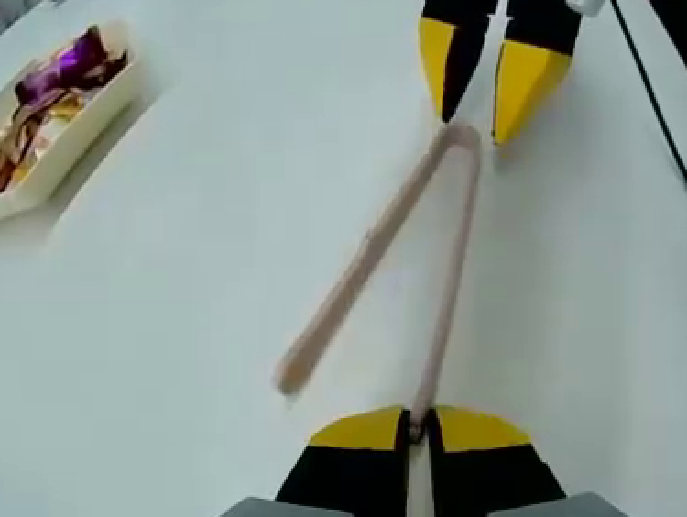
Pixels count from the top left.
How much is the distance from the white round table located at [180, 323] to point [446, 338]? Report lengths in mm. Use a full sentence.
A string stretched from the white round table located at [180, 323] to point [446, 338] would measure 104mm.
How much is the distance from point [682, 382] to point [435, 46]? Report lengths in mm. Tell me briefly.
A string stretched from point [682, 382] to point [435, 46] would measure 184mm.
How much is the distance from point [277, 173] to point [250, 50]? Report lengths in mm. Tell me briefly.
A string stretched from point [277, 173] to point [250, 50] would measure 130mm.
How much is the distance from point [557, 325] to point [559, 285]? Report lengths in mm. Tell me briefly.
A string stretched from point [557, 325] to point [559, 285] would measure 18mm.
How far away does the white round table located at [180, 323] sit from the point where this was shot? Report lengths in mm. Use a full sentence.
By my estimate, the white round table located at [180, 323] is 148mm from the camera.
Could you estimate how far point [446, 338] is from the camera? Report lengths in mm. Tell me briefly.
The distance from the camera to point [446, 338] is 135mm.
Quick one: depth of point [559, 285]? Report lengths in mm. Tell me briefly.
Measured from the camera, point [559, 285] is 141mm away.
